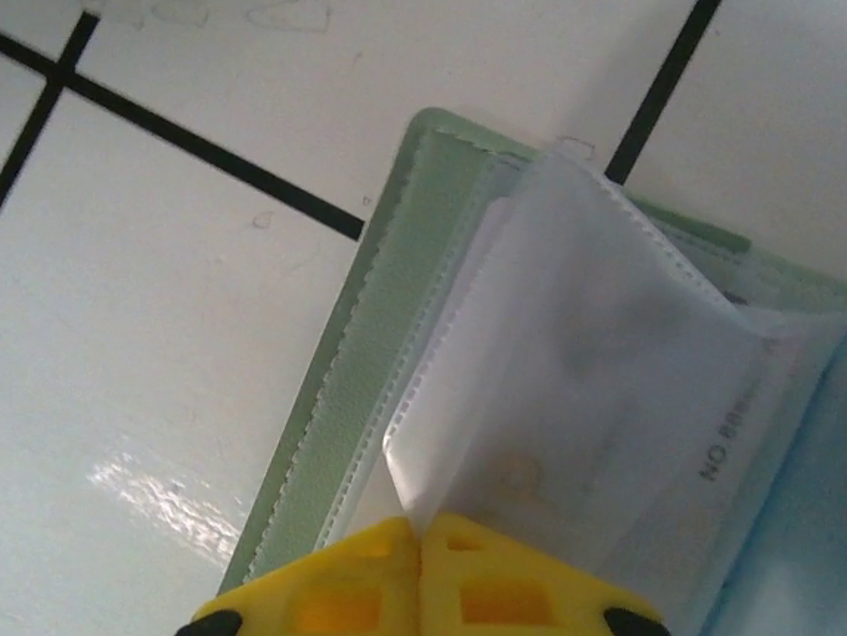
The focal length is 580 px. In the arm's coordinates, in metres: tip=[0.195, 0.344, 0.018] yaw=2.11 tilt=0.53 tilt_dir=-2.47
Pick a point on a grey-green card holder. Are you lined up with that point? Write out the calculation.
Grey-green card holder: at (351, 344)
Where the gripper would land: (420, 536)
Offset right in the image ≈ -0.011 m
Offset up in the image ≈ 0.034 m
Image right, in the arm's axes = (cos(yaw), sin(yaw)) = (cos(2.11), sin(2.11)) = (-0.513, 0.858)
Image up, in the arm's axes = (-sin(yaw), cos(yaw)) = (-0.858, -0.513)
Move = offset right · image right + offset up · image up = -0.011 · (-0.513, 0.858) + 0.034 · (-0.858, -0.513) = (-0.024, -0.027) m
New position = tip + move = (0.195, 0.344) + (-0.024, -0.027) = (0.171, 0.317) m
Length of the move = √((-0.024)² + (-0.027)²) = 0.036 m
Lined up (within 0.02 m)? 0.036 ≥ 0.02, so no
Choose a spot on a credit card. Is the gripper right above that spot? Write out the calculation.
Credit card: at (720, 446)
Where the gripper would land: (420, 536)
Offset right in the image ≈ 0.049 m
Offset up in the image ≈ 0.016 m
Image right, in the arm's axes = (cos(yaw), sin(yaw)) = (cos(2.11), sin(2.11)) = (-0.513, 0.858)
Image up, in the arm's axes = (-sin(yaw), cos(yaw)) = (-0.858, -0.513)
Move = offset right · image right + offset up · image up = 0.049 · (-0.513, 0.858) + 0.016 · (-0.858, -0.513) = (-0.039, 0.034) m
New position = tip + move = (0.195, 0.344) + (-0.039, 0.034) = (0.156, 0.378) m
Length of the move = √((-0.039)² + 0.034²) = 0.052 m
Lined up (within 0.02 m)? 0.052 ≥ 0.02, so no
